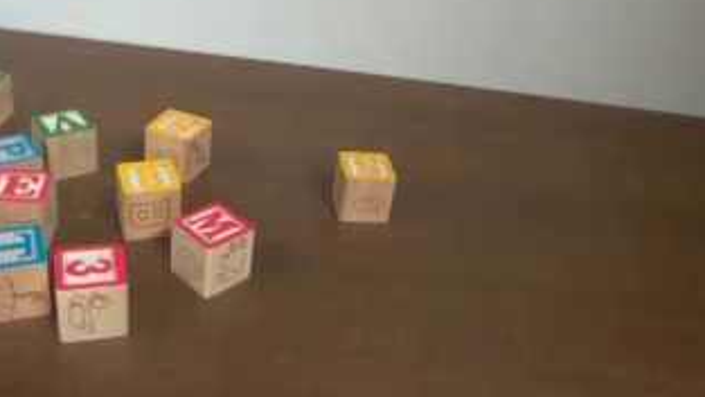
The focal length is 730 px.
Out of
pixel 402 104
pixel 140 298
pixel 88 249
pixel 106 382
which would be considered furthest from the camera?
pixel 402 104

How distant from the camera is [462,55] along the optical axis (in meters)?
0.619

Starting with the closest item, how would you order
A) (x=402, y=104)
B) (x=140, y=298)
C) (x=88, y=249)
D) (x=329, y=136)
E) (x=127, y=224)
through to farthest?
(x=88, y=249) → (x=140, y=298) → (x=127, y=224) → (x=329, y=136) → (x=402, y=104)

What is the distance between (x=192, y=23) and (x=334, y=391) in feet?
1.237

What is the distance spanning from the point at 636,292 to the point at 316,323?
189 mm

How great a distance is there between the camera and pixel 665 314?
41.1 cm

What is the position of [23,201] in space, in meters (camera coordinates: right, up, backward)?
(-0.164, -0.002, -0.355)

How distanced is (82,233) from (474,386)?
21.7 centimetres

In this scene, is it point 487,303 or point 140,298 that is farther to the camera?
point 487,303

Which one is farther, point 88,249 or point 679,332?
point 679,332

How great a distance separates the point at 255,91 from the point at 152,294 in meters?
0.244

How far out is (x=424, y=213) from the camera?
1.503ft

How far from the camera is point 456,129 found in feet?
1.846

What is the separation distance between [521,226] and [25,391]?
0.297 m

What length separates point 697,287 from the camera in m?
0.437

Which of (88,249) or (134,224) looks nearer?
(88,249)

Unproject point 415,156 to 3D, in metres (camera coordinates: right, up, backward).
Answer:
(0.044, 0.030, -0.518)

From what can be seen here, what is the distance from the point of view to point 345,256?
410mm

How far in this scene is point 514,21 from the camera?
604mm

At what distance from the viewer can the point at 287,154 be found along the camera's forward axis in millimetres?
491

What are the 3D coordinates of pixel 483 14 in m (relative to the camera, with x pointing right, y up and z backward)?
(0.107, 0.151, -0.599)

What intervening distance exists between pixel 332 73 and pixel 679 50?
11.52 inches

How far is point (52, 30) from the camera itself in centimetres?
59.7
